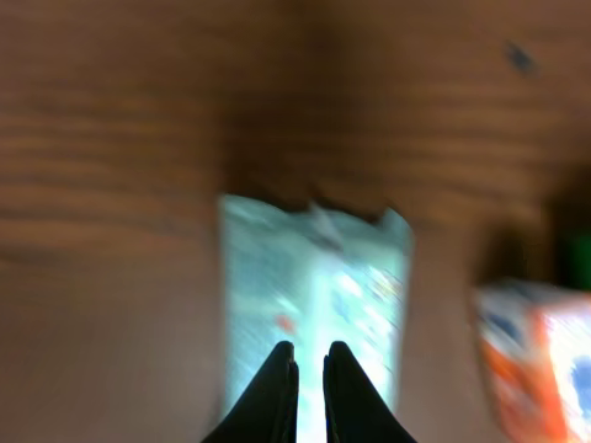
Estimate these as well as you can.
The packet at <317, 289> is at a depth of 7 inches.
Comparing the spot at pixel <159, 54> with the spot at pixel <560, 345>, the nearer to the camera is the spot at pixel <560, 345>.
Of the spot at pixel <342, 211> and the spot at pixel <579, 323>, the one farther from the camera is the spot at pixel <342, 211>.
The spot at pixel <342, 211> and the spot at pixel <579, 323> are 4 inches apart.
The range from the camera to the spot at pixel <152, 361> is 7 inches.
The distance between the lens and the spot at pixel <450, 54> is 8 inches.
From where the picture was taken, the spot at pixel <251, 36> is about 7 inches away.
